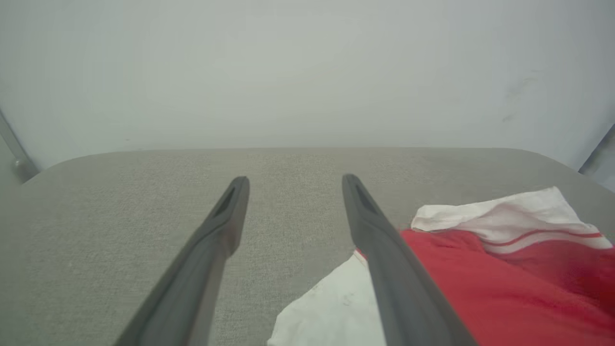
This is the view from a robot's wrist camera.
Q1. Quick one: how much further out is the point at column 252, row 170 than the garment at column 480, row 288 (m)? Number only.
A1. 0.177

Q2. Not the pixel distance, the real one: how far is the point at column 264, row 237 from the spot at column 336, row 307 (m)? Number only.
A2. 0.106

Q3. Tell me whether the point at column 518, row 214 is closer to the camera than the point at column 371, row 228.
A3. no

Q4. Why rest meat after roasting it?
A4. Resting lets the juices settle back through the meat, so less runs out when it is cut.

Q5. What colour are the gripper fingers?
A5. The gripper fingers are dark grey.

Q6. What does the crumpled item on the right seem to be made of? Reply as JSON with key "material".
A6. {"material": "fabric"}

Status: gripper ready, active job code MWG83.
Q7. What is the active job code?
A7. The active job code is MWG83.

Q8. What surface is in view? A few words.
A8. A flat grey surface

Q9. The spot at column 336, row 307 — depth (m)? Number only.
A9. 0.208

